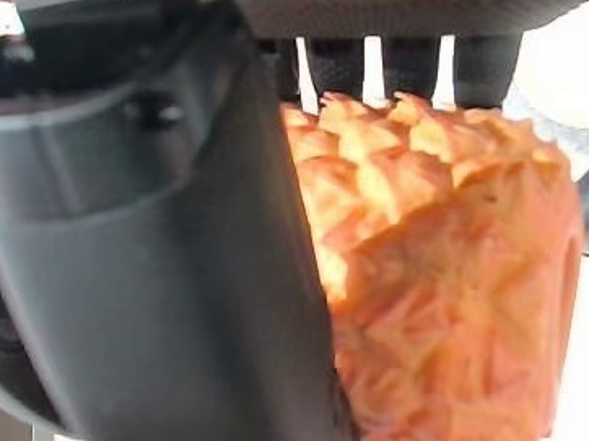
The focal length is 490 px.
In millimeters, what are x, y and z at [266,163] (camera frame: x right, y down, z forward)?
(-3, -7, 61)

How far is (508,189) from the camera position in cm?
9.5

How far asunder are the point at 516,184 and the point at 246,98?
2.51 inches

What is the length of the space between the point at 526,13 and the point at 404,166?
0.037m

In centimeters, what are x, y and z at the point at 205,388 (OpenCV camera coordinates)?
(-1.1, 2.1, 6.8)

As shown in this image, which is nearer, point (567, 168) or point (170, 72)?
point (170, 72)

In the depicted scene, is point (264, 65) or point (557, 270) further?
point (557, 270)

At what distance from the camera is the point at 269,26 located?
7.2cm

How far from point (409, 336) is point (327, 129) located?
4.7 centimetres

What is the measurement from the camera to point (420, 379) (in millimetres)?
94

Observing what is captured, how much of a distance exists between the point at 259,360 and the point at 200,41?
0.041 metres

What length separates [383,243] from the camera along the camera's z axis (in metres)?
0.094

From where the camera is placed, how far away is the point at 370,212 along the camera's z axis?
97 millimetres

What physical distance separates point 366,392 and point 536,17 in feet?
0.238

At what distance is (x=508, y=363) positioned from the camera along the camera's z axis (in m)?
0.095

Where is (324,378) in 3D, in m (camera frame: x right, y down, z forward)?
(0.005, 0.025, 0.082)

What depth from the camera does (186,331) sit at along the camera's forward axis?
63 millimetres

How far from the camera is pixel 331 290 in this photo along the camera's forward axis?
0.313 ft

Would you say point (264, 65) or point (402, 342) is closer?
point (264, 65)

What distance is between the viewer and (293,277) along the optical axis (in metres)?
0.070
